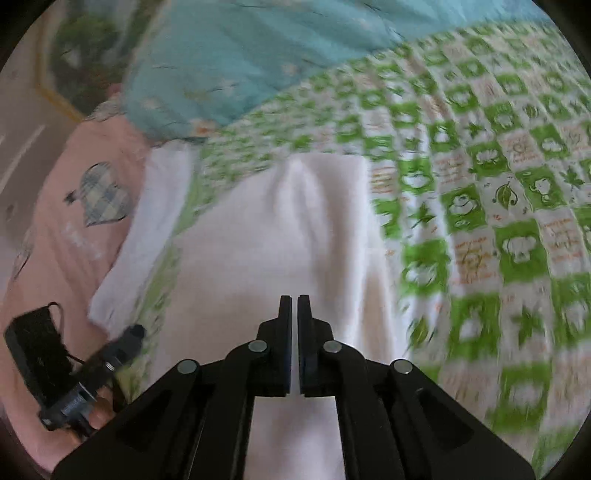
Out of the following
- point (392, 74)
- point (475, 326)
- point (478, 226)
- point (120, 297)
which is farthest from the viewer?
point (120, 297)

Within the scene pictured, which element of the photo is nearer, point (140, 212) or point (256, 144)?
point (256, 144)

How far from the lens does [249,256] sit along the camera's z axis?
0.638 ft

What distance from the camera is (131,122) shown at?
533mm

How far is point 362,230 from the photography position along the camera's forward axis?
151 mm

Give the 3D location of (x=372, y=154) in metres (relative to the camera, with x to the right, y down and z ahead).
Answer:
(0.089, -0.101, 0.232)

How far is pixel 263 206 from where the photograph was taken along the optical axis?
20.8cm

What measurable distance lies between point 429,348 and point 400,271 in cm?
6.4

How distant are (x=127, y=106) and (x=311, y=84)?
60.5 centimetres

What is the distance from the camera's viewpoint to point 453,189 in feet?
0.532

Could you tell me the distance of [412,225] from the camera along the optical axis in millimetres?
175

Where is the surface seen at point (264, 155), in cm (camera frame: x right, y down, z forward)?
(-4.9, -15.5, 37.4)

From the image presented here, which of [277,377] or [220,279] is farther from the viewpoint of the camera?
[220,279]

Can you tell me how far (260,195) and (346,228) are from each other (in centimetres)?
9.7

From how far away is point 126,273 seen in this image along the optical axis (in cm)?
50.2

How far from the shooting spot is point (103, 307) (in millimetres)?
474

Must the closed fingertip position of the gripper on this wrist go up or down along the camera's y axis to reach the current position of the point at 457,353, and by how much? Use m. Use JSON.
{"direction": "down", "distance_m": 0.032}

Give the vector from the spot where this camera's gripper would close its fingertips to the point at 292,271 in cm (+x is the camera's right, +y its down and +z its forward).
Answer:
(-0.1, -1.7, 4.1)

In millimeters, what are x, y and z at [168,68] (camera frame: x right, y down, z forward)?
(-295, -419, 361)

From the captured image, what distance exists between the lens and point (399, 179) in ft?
0.661

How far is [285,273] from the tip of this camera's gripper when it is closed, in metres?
0.045

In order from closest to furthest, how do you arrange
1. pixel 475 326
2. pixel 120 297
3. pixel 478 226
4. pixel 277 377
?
pixel 277 377 → pixel 475 326 → pixel 478 226 → pixel 120 297

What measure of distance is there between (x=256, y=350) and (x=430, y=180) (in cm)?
20.5

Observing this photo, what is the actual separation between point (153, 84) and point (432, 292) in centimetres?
70.0

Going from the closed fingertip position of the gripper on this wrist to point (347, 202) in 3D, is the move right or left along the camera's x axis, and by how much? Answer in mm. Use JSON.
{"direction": "right", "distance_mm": 39}

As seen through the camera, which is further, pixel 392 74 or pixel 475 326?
pixel 392 74

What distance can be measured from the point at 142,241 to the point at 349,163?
0.598 meters
